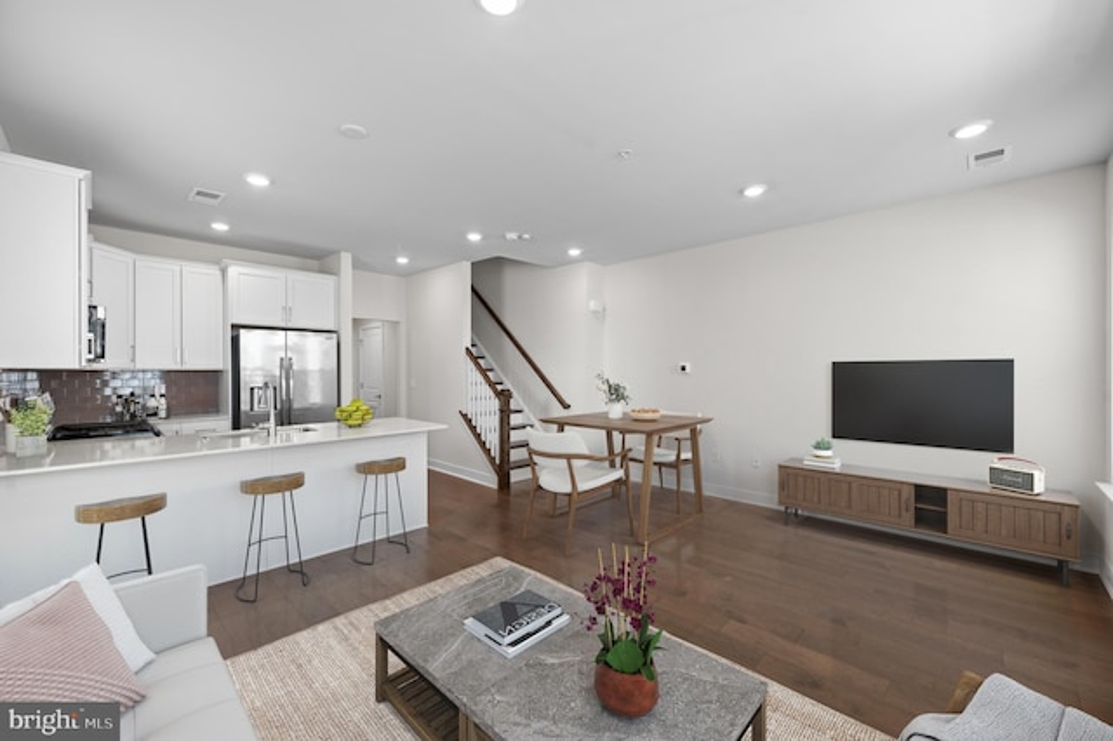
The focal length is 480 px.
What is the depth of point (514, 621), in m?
1.80
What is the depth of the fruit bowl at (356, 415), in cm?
393.8
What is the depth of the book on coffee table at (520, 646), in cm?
173.1
